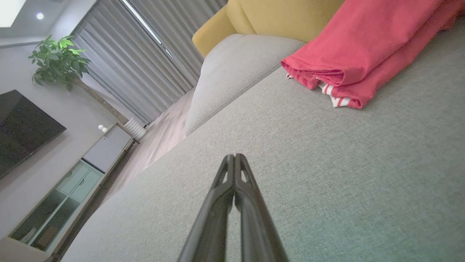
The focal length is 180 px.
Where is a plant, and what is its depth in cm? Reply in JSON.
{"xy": [57, 59], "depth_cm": 237.0}
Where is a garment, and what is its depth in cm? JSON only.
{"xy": [360, 51], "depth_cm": 19.9}
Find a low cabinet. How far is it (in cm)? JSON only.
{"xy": [72, 182], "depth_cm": 182.0}
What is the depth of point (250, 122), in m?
0.299
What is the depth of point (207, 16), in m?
3.002
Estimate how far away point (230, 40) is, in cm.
176.4
